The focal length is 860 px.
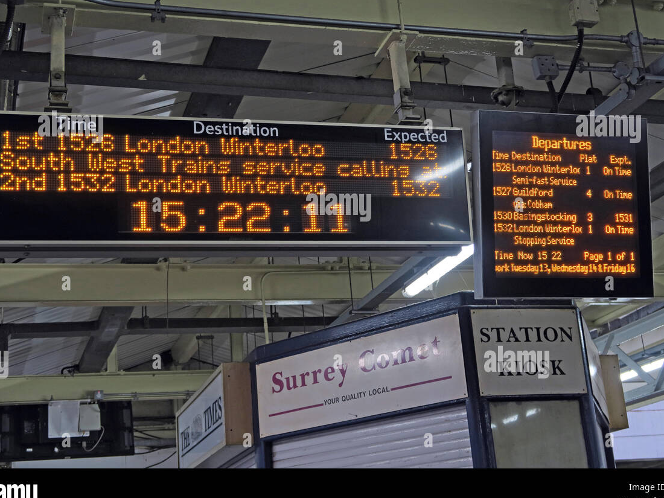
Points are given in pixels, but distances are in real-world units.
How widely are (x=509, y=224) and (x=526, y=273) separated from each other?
293 millimetres

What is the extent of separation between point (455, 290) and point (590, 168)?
6450 millimetres

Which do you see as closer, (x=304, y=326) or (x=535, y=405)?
(x=535, y=405)

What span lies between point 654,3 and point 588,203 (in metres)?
1.91

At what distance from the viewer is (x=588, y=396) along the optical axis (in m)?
6.17

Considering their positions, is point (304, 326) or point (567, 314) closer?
point (567, 314)

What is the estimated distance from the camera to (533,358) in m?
6.18

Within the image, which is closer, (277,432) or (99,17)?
(99,17)

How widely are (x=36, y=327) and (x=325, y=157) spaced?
8.36 metres

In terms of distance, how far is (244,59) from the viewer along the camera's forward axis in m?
6.20

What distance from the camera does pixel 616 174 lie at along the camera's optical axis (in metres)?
5.07

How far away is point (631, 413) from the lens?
17.9 m

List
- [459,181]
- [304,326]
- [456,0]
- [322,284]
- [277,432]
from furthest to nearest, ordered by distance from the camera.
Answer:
[304,326] > [322,284] > [277,432] > [456,0] > [459,181]

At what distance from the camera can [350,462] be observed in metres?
6.52

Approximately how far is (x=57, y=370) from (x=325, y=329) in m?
12.9

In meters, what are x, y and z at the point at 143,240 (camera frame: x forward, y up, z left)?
(4.20, 0.04, 0.92)

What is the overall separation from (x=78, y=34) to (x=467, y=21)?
2813mm

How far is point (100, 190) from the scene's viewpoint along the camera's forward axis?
13.9 ft

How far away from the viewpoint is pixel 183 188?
4.33 m

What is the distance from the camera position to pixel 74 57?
569cm

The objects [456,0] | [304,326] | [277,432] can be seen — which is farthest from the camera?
[304,326]

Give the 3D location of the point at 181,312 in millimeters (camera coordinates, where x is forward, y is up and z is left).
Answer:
(16642, -1233, 2904)

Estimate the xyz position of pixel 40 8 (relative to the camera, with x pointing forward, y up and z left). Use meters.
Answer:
(4.88, 1.37, 1.66)
